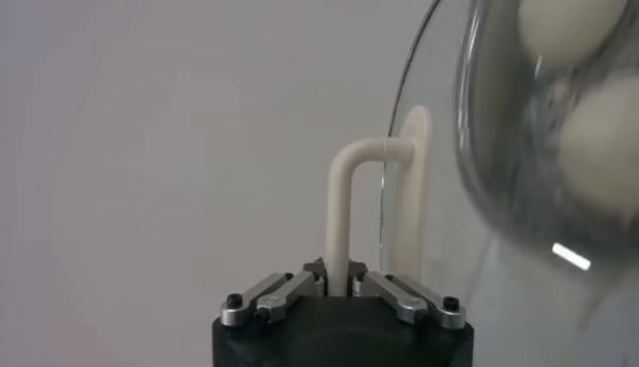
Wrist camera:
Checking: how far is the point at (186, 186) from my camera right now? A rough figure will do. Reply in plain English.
That's 57 centimetres.
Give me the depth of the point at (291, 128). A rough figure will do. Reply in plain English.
About 54 centimetres from the camera.
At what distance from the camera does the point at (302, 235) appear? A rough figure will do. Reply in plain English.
Close to 60 centimetres.
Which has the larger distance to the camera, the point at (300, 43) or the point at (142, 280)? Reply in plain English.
The point at (142, 280).
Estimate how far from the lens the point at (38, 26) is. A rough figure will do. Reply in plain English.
About 50 centimetres from the camera.
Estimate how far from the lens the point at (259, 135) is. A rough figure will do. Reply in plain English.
Around 54 centimetres.
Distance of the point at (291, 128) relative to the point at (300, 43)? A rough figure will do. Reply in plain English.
Around 13 centimetres.
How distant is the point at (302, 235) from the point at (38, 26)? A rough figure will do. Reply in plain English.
That's roughly 53 centimetres.
